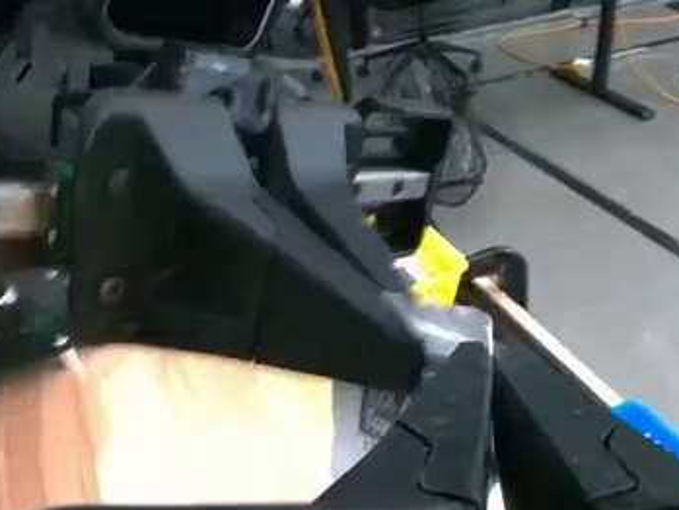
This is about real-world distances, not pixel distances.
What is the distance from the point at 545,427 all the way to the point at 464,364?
0.023m

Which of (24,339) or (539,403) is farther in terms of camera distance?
(24,339)

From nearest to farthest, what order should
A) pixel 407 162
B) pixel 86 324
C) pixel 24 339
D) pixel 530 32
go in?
pixel 86 324 < pixel 407 162 < pixel 24 339 < pixel 530 32

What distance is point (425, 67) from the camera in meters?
2.299

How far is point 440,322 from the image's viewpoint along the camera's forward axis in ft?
0.408

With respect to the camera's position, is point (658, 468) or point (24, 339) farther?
point (24, 339)

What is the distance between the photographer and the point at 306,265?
0.412 feet

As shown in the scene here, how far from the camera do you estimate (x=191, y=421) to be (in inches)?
19.31

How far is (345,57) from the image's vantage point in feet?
8.641

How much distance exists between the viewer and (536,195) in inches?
93.36

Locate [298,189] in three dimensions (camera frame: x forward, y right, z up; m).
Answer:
(0.148, -0.009, 0.015)

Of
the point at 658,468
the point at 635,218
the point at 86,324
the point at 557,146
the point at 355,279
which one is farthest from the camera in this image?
the point at 557,146

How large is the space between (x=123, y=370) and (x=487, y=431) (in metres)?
0.515

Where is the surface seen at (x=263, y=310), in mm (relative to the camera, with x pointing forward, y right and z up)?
(132, -15, -11)

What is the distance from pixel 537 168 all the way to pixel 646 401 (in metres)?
1.295

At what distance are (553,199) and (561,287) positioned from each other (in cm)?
55.1

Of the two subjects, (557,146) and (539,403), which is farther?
(557,146)

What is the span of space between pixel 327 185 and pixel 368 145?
0.065 m

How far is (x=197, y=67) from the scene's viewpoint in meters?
0.168

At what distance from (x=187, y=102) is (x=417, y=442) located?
10.2 cm

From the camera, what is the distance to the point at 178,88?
6.50 inches

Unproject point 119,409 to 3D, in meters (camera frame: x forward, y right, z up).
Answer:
(0.510, -0.165, -0.118)

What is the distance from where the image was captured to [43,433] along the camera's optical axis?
50.0cm
